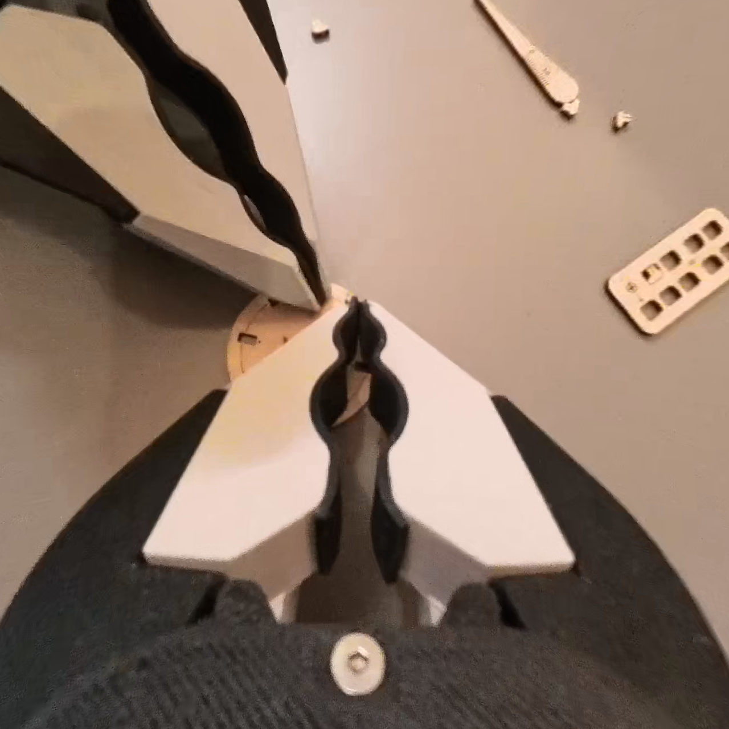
Which is the more distant of the spot at x=389, y=181 and the spot at x=253, y=24?
1: the spot at x=389, y=181
2: the spot at x=253, y=24
Answer: 1
What depth does the camera see the spot at x=442, y=212 at?
1: 102 mm
2: 167 mm
3: 38 mm
4: 62 mm
Answer: 2
Say how far the spot at x=389, y=181 is from the spot at x=36, y=469.
1: 221 mm
2: 156 mm
Answer: 2
is the spot at x=221, y=401 nearer to camera compared to the spot at x=630, y=171
1: Yes
2: No
Answer: 1
I'd like the distance from the camera to the spot at x=36, y=469.
1: 149 mm
2: 86 mm
Answer: 1
